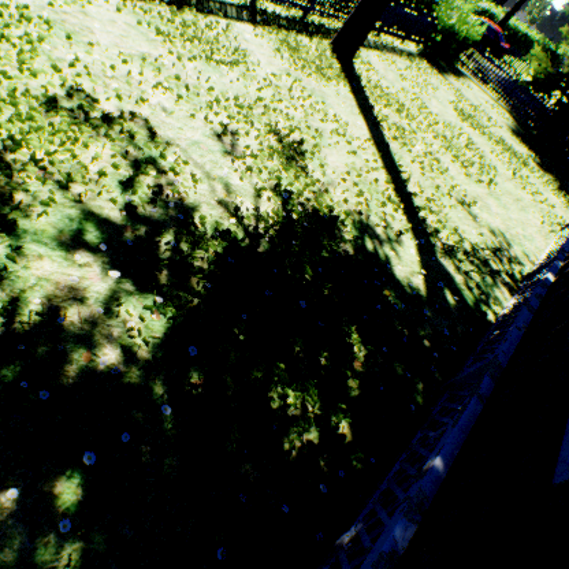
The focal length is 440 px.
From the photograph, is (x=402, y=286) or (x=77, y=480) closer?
(x=77, y=480)

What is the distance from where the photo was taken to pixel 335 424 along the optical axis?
14.4 feet

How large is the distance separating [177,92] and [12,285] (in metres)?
4.51

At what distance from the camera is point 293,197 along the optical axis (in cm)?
646

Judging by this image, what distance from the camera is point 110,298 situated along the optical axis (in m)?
3.79

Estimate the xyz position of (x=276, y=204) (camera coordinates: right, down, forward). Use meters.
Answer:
(-0.13, -1.15, 6.27)

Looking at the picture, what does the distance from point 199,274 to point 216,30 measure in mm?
6955

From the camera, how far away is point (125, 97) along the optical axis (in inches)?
228

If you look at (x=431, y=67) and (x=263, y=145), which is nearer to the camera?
(x=263, y=145)

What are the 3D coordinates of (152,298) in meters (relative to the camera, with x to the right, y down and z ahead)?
(-1.27, 0.13, 4.05)

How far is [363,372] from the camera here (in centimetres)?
508

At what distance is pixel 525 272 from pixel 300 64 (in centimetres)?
692

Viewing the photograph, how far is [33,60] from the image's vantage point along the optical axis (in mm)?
5081

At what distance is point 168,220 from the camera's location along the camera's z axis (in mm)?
4821

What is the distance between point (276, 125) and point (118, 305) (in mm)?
5095

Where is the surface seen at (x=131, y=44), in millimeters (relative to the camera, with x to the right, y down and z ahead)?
(-2478, -3893, 6794)

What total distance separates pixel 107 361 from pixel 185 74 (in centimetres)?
561

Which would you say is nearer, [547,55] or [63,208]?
[63,208]

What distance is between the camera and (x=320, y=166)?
7734mm

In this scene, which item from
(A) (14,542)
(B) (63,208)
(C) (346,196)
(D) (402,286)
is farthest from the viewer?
(C) (346,196)

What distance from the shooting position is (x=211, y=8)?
968cm

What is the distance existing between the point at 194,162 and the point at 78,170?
66.5 inches

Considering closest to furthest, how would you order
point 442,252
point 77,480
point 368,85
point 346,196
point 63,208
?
point 77,480 < point 63,208 < point 346,196 < point 442,252 < point 368,85
